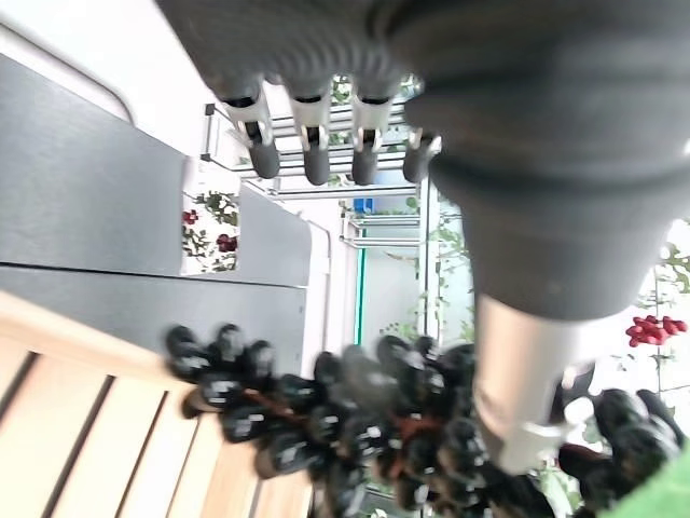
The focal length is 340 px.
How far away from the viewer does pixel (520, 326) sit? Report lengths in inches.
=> It's 2.7 inches away.
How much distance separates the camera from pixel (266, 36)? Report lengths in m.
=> 0.069 metres, roughly.
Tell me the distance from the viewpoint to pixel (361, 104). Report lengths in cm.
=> About 14.1 centimetres from the camera.
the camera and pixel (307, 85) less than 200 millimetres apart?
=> Yes
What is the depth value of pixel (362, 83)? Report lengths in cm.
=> It's about 12.0 centimetres away.
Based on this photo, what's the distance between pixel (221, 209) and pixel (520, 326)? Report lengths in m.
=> 0.470 metres or so.
